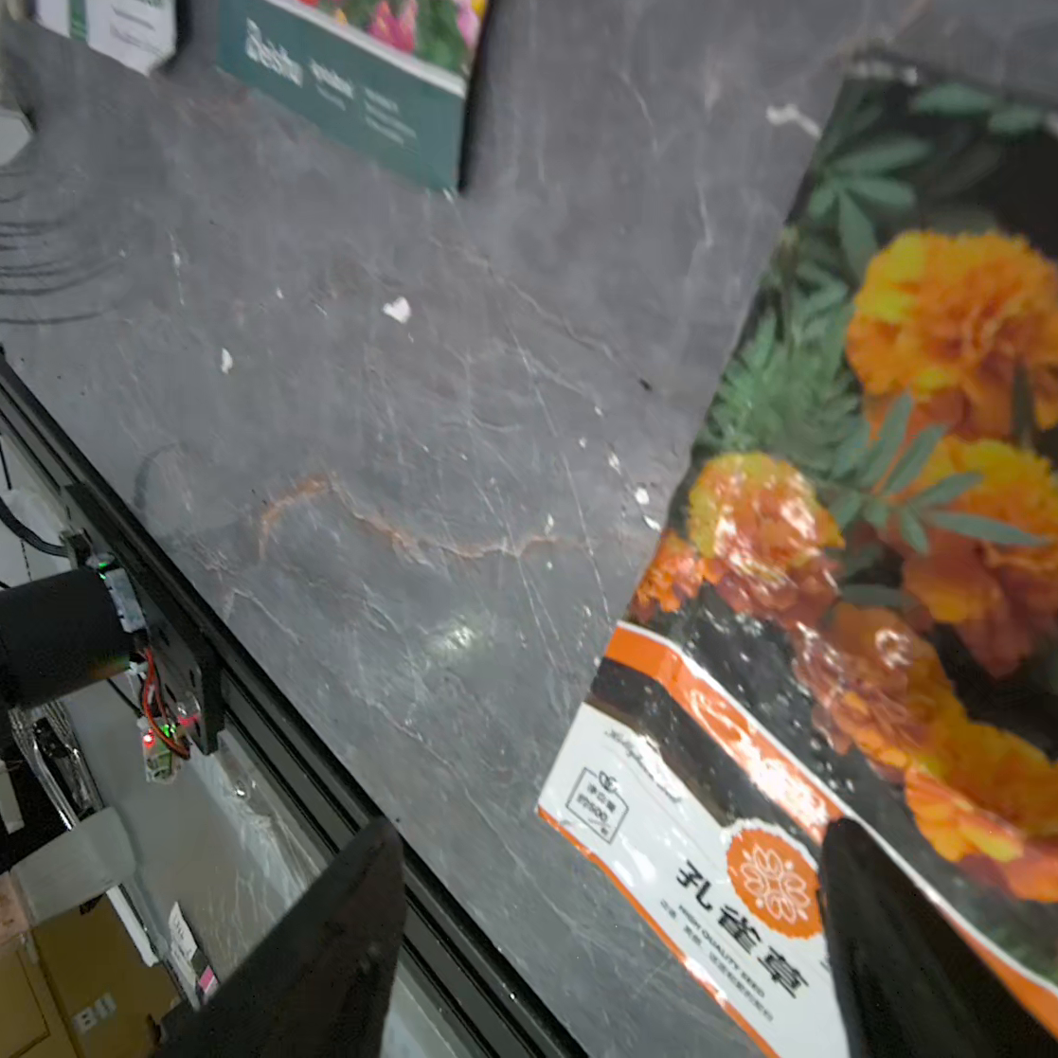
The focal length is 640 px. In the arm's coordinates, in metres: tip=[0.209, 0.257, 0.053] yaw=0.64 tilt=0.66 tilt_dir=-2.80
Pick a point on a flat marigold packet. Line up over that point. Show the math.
Flat marigold packet: at (1004, 511)
Spot straight below the gripper: (752, 700)
Offset right in the image ≈ 0.038 m
Offset up in the image ≈ 0.046 m
Image right, in the arm's axes = (cos(yaw), sin(yaw)) = (cos(0.64), sin(0.64)) = (0.802, 0.597)
Image up, in the arm's axes = (-sin(yaw), cos(yaw)) = (-0.597, 0.802)
Move = offset right · image right + offset up · image up = 0.038 · (0.802, 0.597) + 0.046 · (-0.597, 0.802) = (0.003, 0.060) m
Target = tip + move = (0.209, 0.257) + (0.003, 0.060) = (0.212, 0.317) m
Distance to move = √(0.003² + 0.060²) = 0.060 m
Already lined up (within 0.02 m)? 0.060 ≥ 0.02, so no
